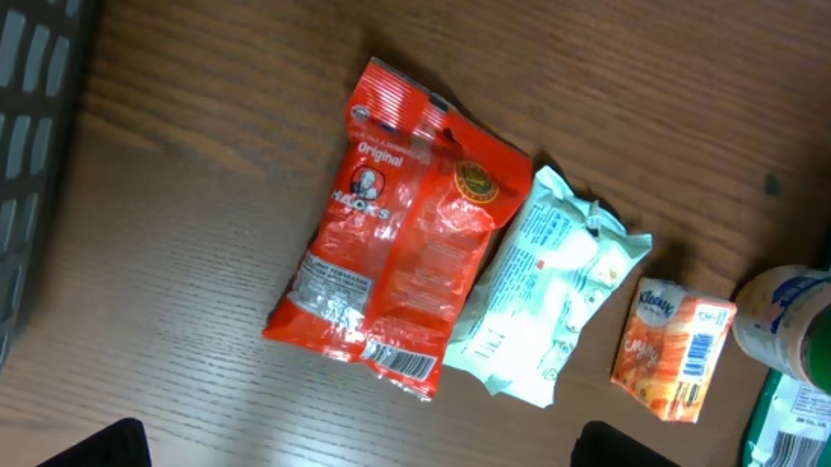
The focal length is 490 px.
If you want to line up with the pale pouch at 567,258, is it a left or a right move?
My answer: right.

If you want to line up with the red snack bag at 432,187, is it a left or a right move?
My answer: right.

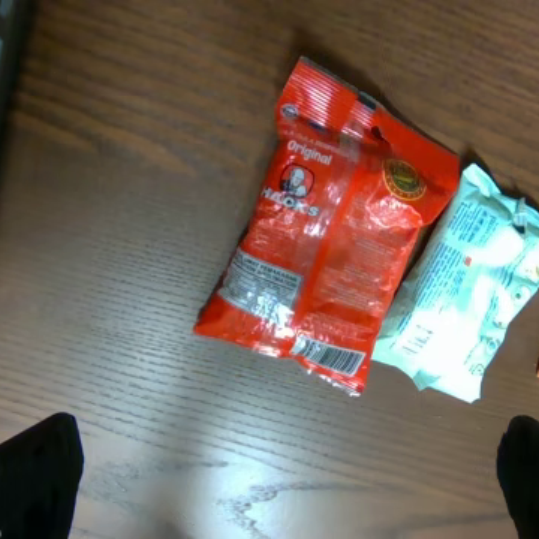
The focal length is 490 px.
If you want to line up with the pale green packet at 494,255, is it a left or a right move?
My answer: right.

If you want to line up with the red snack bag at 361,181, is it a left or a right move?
My answer: right.

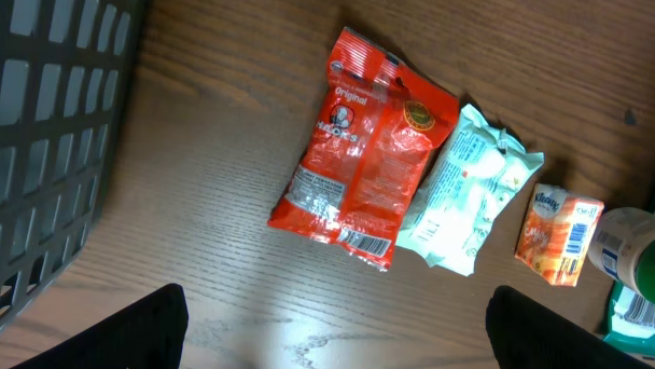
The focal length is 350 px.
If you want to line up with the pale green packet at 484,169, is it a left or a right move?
My answer: right.

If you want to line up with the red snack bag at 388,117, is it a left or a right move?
My answer: right.

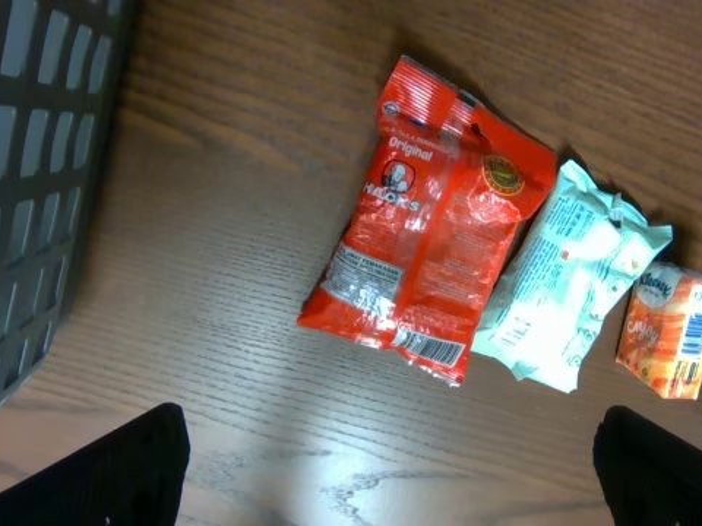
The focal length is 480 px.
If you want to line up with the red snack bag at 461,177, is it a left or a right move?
My answer: right.

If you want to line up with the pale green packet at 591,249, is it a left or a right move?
My answer: right.

